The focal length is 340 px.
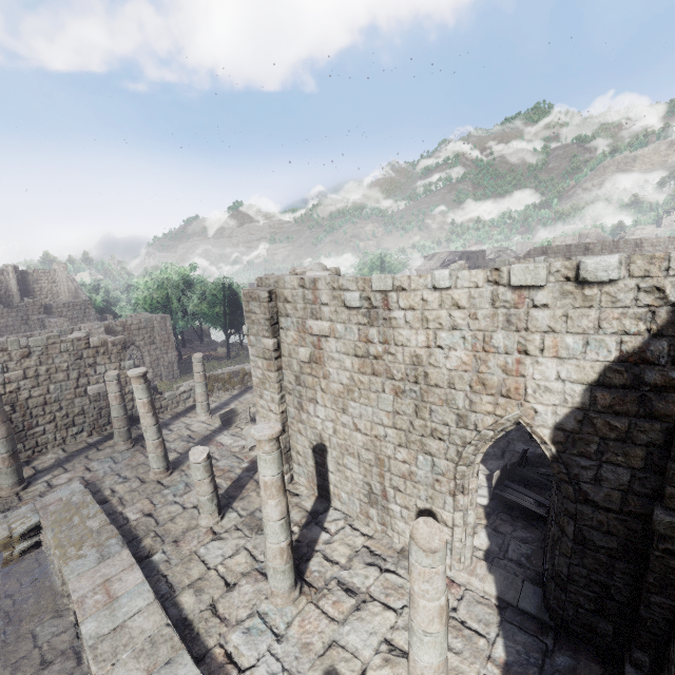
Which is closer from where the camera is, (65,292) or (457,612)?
(457,612)

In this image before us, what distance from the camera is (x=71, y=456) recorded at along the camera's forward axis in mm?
13797

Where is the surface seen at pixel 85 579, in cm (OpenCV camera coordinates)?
(-572, 550, 767)

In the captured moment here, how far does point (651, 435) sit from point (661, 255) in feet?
8.57

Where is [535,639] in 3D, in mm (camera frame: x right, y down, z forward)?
(3683, 5627, 6285)

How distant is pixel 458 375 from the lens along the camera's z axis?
690 centimetres

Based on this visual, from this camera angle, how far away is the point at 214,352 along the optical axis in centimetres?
4341

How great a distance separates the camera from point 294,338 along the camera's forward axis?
392 inches

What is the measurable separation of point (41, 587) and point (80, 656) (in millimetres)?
2643

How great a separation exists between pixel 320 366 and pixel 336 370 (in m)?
0.62

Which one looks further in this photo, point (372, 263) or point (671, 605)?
point (372, 263)

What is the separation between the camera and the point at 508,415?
20.9ft

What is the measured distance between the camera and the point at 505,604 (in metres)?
6.98

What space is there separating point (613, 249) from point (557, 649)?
5020cm

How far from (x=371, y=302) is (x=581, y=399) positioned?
4.44 metres

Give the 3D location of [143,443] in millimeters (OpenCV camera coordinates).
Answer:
(-8409, 4605, 14664)

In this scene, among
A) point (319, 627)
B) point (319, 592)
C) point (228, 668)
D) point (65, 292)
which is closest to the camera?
point (228, 668)

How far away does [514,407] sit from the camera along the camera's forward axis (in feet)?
20.6

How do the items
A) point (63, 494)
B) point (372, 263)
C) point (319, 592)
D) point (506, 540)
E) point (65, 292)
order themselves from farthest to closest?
point (372, 263), point (65, 292), point (63, 494), point (506, 540), point (319, 592)

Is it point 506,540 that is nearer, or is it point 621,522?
point 621,522

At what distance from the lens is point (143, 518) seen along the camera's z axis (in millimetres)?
10008

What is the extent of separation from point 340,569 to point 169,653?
3.70 m

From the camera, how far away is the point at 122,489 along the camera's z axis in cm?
1140
